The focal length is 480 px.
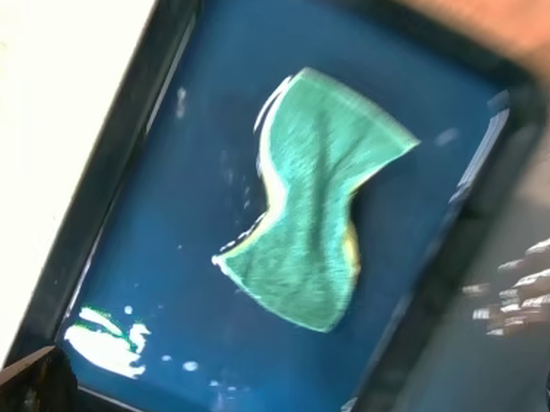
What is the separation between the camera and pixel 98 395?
283 mm

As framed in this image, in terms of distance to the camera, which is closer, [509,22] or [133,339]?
[509,22]

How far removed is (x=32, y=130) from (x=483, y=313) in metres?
0.268

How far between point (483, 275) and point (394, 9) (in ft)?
0.507

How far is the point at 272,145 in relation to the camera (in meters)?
0.228

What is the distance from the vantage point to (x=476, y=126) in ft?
0.817

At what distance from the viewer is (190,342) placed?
10.87 inches

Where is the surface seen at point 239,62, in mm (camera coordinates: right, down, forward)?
(-18, -75, 250)

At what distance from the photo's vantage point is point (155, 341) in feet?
0.908

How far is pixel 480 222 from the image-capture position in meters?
0.257

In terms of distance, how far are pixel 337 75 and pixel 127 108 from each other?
112 mm

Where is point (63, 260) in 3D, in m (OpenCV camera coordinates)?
(-0.116, 0.030, 0.271)

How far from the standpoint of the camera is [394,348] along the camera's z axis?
0.271m

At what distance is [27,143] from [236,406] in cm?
18.7

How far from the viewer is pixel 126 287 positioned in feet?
0.894

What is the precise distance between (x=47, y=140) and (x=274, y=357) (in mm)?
172

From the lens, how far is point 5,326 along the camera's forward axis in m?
0.278

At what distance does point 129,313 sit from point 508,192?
0.731 feet

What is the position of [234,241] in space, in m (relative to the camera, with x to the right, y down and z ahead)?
(-0.022, 0.020, 0.265)

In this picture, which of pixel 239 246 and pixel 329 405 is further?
pixel 329 405

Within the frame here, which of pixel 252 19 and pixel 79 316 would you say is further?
pixel 79 316
